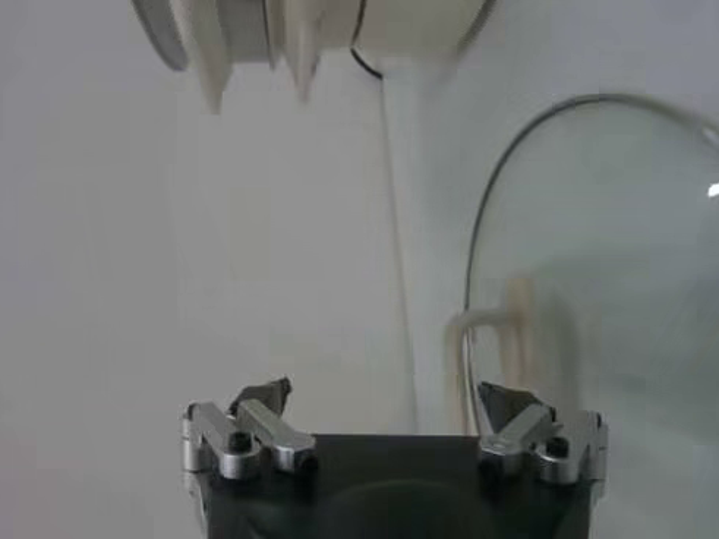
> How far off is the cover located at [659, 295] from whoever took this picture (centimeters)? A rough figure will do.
20 centimeters, roughly.
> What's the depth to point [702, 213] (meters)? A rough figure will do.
Point [702, 213] sits about 0.18 meters away.
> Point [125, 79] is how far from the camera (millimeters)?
Depth: 599 millimeters.
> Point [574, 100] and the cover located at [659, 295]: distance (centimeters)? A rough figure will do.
Just about 11 centimeters.
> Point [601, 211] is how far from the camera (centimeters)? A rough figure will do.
I'd estimate 23 centimeters.
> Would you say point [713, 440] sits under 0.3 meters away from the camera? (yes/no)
yes
